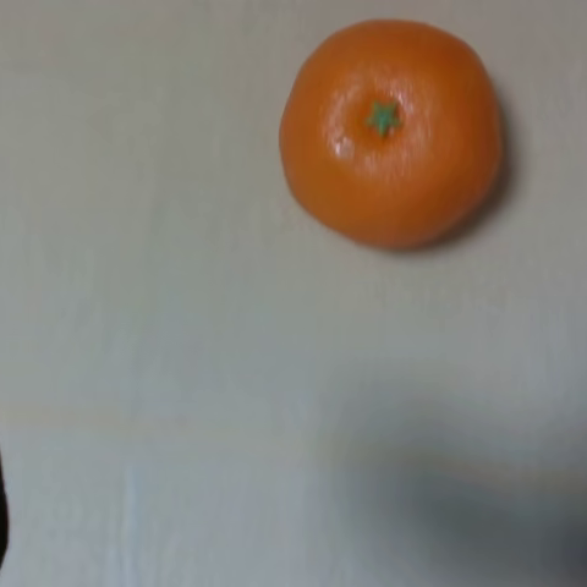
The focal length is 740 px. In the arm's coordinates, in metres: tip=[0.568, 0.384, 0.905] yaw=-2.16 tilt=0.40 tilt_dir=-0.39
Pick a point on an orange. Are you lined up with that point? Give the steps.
Orange: at (391, 127)
Going straight down, the gripper lands at: (327, 367)
Gap right in the picture ≈ 0.023 m
Gap up in the picture ≈ 0.083 m
Picture right, in the arm's axes = (cos(yaw), sin(yaw)) = (cos(-2.16), sin(-2.16)) = (-0.556, -0.831)
Picture up, in the arm's axes = (-sin(yaw), cos(yaw)) = (0.831, -0.556)
Move = gap right * picture right + gap up * picture up = 0.023 * (-0.556, -0.831) + 0.083 * (0.831, -0.556) = (0.056, -0.065) m
Goal = tip + move = (0.568, 0.384) + (0.056, -0.065) = (0.624, 0.319) m
Distance to move = sqrt(0.056^2 + (-0.065)^2) = 0.086 m
Lined up (within 0.02 m)? 0.086 >= 0.02, so no
